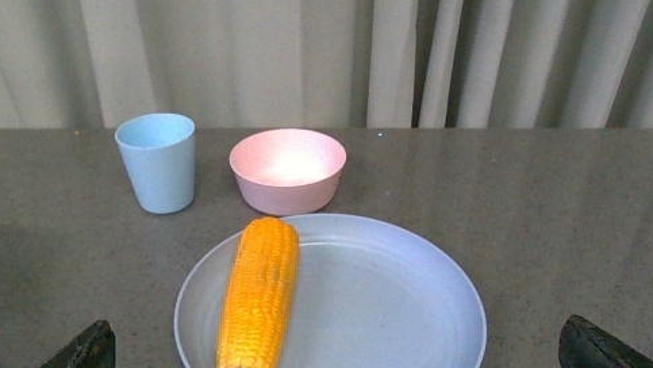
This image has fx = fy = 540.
Query: How far do I shift left or right to line up with the plate at <385, 329>, in mm? No need to be exact.
Result: 63 millimetres right
Query: Give me the fingertip distance to the corn at <257, 302>. (in mm) No need to be exact.
Result: 280 millimetres
Query: What is the forward (approach-axis) distance from the jaw tips to the plate at <385, 329>, in mm? No need to be exact.
Result: 233 millimetres
